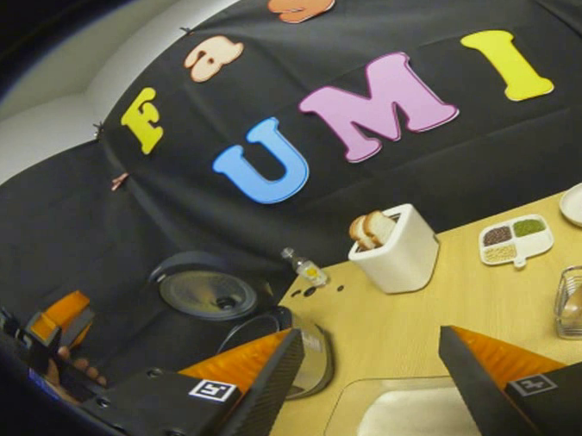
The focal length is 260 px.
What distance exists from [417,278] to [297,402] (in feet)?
1.320

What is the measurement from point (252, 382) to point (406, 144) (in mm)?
677

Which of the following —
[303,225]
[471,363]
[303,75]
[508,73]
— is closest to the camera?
[471,363]

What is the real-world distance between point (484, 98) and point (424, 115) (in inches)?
6.83

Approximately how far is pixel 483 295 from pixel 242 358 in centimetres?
41.7

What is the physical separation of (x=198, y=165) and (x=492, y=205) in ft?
3.399

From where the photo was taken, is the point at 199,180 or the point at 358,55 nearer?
the point at 358,55

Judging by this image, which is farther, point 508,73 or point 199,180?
point 199,180

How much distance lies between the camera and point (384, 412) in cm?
26.1

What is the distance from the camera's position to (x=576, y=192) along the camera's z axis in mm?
283

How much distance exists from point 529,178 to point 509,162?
0.288 feet

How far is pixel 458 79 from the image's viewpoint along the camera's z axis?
447 mm

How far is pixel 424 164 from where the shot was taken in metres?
0.614

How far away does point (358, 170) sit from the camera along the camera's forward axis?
2.344ft

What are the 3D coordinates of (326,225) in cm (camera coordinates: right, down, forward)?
(11.9, 2.8, 87.6)

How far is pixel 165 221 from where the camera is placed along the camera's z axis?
104.0 cm

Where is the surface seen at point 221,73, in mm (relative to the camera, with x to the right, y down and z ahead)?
(-290, -555, 712)

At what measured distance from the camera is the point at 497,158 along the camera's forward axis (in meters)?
0.501

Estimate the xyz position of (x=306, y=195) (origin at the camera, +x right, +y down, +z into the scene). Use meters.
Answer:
(0.048, -0.083, 0.841)

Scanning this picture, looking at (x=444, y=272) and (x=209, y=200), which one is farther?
(x=209, y=200)

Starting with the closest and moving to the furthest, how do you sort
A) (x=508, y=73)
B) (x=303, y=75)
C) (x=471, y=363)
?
(x=471, y=363)
(x=508, y=73)
(x=303, y=75)

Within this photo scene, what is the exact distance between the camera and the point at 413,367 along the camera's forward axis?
314 millimetres

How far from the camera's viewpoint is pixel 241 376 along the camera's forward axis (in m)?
0.090
